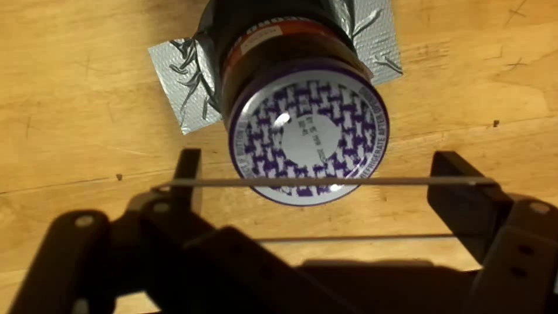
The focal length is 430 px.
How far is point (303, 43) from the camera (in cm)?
17.2
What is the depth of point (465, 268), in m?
0.38
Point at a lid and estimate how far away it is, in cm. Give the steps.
Location: (308, 124)
Edges: (231, 118), (388, 118)
Size in the image = 388 - 231 = 157 px
Actual size ≈ 5.8 cm
Distance from the camera = focal length × actual size / size in the image = 430 × 5.8 / 157 = 15.9 cm
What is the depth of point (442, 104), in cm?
31.4
